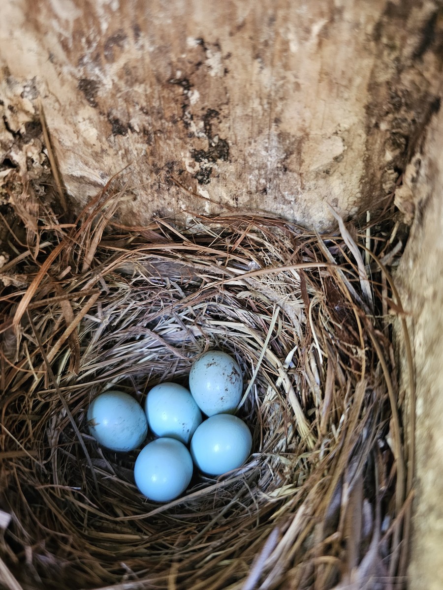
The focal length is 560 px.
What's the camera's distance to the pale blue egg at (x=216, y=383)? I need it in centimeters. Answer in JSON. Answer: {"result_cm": 17.5}
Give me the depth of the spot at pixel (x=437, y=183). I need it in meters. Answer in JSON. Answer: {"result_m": 0.136}
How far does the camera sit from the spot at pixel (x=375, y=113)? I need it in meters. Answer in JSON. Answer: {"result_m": 0.144}
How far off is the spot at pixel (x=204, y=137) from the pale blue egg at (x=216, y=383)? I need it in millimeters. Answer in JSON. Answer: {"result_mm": 74}
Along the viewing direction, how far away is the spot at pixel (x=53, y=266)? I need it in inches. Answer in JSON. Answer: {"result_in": 6.6}
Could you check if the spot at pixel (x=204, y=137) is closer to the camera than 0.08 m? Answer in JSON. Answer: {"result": false}
